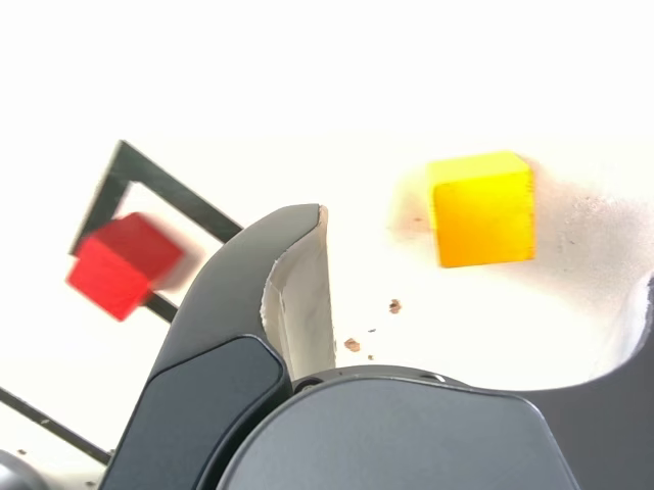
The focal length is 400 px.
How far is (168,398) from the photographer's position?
0.064 m

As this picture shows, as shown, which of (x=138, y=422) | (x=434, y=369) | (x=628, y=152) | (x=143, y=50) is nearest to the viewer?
(x=138, y=422)

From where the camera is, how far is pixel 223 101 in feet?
0.673

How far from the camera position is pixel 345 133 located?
201mm

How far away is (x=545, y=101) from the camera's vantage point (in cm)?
17.9

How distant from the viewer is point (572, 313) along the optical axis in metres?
0.218

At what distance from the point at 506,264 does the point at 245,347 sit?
181 millimetres

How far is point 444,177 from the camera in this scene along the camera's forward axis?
0.166m

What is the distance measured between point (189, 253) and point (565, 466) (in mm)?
229

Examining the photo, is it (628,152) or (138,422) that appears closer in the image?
(138,422)

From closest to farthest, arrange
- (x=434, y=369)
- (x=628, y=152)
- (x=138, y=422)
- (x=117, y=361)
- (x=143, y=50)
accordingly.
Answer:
(x=138, y=422) < (x=628, y=152) < (x=143, y=50) < (x=434, y=369) < (x=117, y=361)

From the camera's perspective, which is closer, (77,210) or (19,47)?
(19,47)

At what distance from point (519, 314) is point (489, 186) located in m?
0.102

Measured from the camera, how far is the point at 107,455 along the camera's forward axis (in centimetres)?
34.8

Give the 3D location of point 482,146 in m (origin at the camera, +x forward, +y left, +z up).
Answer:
(0.192, -0.077, 0.048)

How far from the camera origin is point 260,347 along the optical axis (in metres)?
0.070

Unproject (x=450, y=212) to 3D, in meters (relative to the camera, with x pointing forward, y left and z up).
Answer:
(0.163, -0.052, 0.013)

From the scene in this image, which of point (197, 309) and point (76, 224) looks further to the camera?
point (76, 224)

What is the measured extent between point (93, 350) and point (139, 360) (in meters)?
0.038

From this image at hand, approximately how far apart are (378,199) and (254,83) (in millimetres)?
86

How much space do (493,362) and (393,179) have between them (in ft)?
0.423

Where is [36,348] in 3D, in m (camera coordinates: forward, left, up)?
(0.309, 0.225, -0.081)

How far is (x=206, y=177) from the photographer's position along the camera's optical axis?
0.224 metres
